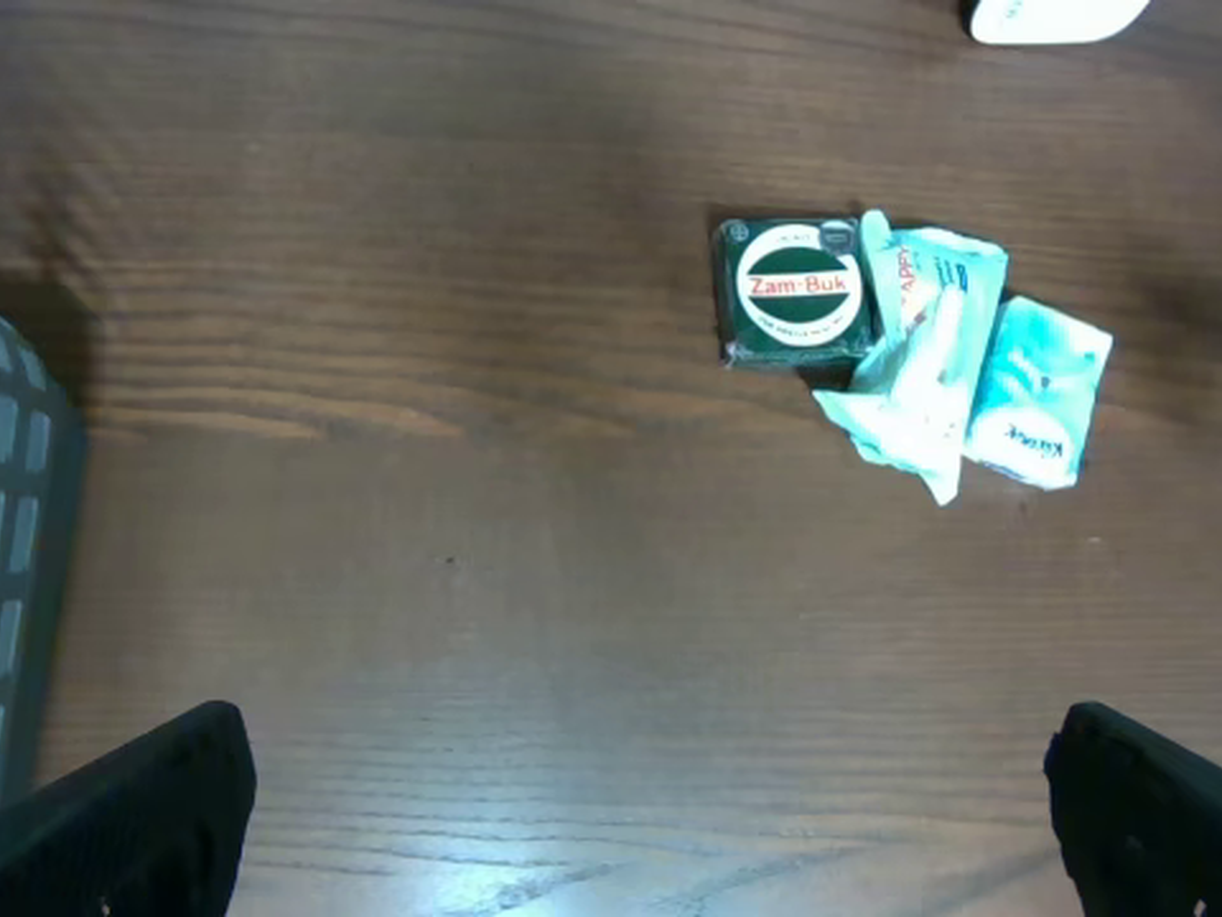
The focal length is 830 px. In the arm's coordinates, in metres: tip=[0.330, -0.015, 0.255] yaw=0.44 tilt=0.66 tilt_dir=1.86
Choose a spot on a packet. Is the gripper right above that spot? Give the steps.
Packet: at (1047, 360)
Spot straight below the gripper: (569, 657)
Error right in the picture ≈ 0.205 m
Error up in the picture ≈ 0.129 m
Picture right, in the arm's axes = (cos(yaw), sin(yaw)) = (cos(0.44), sin(0.44)) = (0.905, 0.426)
Picture up, in the arm's axes = (-sin(yaw), cos(yaw)) = (-0.426, 0.905)
Move = error right · picture right + error up · picture up = 0.205 · (0.905, 0.426) + 0.129 · (-0.426, 0.905) = (0.131, 0.204) m
New position = tip + move = (0.330, -0.015) + (0.131, 0.204) = (0.461, 0.189) m
Distance to move = √(0.131² + 0.204²) = 0.242 m
Lined up (within 0.02 m)? 0.242 ≥ 0.02, so no
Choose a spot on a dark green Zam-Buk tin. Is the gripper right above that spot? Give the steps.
Dark green Zam-Buk tin: at (798, 306)
Spot straight below the gripper: (569, 657)
Error right in the picture ≈ 0.095 m
Error up in the picture ≈ 0.150 m
Picture right, in the arm's axes = (cos(yaw), sin(yaw)) = (cos(0.44), sin(0.44)) = (0.905, 0.426)
Picture up, in the arm's axes = (-sin(yaw), cos(yaw)) = (-0.426, 0.905)
Move = error right · picture right + error up · picture up = 0.095 · (0.905, 0.426) + 0.150 · (-0.426, 0.905) = (0.022, 0.176) m
New position = tip + move = (0.330, -0.015) + (0.022, 0.176) = (0.352, 0.161) m
Distance to move = √(0.022² + 0.176²) = 0.177 m
Lined up (within 0.02 m)? 0.177 ≥ 0.02, so no
